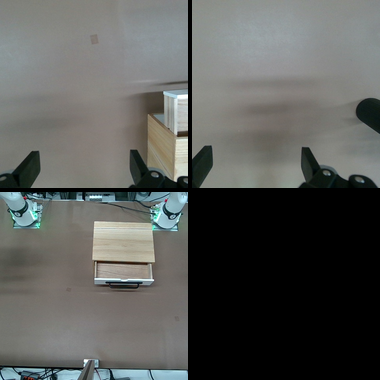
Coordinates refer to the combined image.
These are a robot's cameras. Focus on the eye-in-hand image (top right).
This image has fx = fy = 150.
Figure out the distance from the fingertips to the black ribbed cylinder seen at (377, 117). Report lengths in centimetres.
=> 44.2 centimetres
